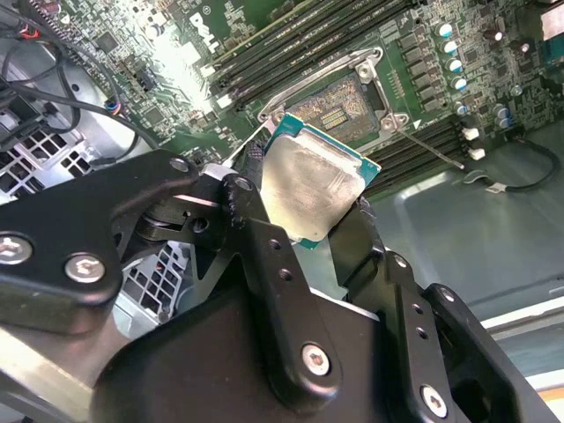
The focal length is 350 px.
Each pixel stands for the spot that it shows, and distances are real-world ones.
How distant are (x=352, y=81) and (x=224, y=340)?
23.3 centimetres

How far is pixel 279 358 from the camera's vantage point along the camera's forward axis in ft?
0.199

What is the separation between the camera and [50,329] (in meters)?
0.057

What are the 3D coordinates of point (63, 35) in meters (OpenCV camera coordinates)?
(-0.152, -0.122, 0.242)

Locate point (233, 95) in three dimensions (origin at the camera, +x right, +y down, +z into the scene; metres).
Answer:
(-0.035, -0.084, 0.256)

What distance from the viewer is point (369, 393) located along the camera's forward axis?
69 mm

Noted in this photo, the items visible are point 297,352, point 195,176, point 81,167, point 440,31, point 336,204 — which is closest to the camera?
point 297,352

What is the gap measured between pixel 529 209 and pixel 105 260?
0.867 feet

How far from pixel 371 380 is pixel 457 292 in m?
0.171

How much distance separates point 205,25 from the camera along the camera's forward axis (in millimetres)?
237

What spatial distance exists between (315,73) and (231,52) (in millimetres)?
61

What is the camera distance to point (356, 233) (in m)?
0.137

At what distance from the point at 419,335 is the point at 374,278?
0.031 meters

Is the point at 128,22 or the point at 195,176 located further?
the point at 128,22

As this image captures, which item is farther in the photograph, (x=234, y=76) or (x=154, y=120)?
(x=154, y=120)

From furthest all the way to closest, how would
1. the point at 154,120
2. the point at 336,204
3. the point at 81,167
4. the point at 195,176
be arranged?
the point at 81,167
the point at 154,120
the point at 336,204
the point at 195,176

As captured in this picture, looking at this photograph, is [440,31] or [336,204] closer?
[336,204]

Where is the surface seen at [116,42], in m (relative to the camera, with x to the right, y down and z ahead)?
(-0.115, -0.118, 0.244)

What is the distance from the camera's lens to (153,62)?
252 mm

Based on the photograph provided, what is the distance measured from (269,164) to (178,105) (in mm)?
165

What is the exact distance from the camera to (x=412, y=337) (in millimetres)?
81

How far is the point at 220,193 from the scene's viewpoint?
0.365 feet

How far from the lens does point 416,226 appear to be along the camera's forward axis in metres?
0.276
